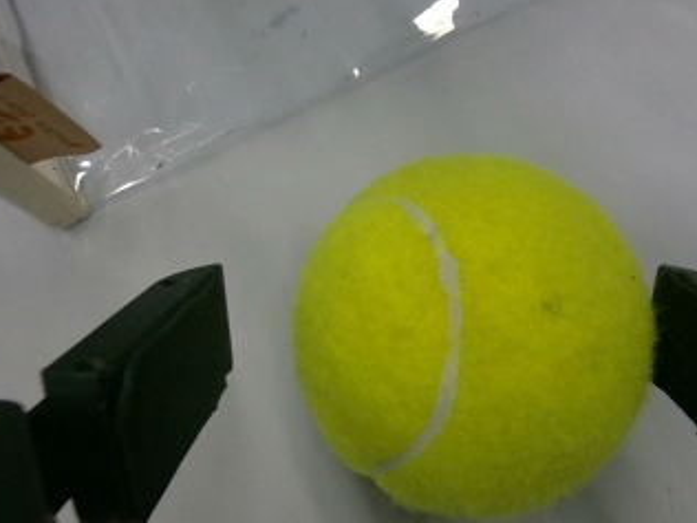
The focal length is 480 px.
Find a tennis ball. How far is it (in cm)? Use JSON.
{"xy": [473, 318], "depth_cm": 6.2}
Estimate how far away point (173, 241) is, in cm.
14.0
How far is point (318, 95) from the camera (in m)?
0.151
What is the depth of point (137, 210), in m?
0.144
